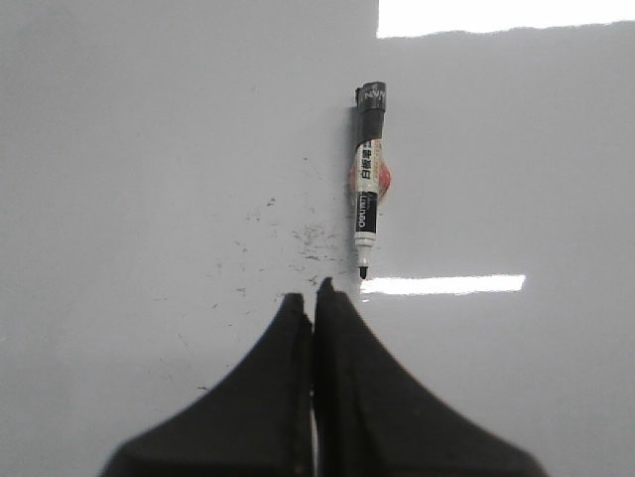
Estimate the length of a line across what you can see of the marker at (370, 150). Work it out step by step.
True span ≈ 12.3 cm
Edge pixels: (370, 82), (370, 258)
Apparent span = 258 - 82 = 176 px
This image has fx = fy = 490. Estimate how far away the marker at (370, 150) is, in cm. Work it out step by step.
Depth = focal length × true span / apparent span = 490 × 12.3 / 176 = 34.2 cm
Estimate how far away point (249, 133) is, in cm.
36.3
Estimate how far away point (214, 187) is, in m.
0.36
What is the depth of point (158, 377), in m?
0.33
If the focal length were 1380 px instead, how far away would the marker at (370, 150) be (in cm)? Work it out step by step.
Depth = focal length × true span / apparent span = 1380 × 12.3 / 176 = 96.4 cm
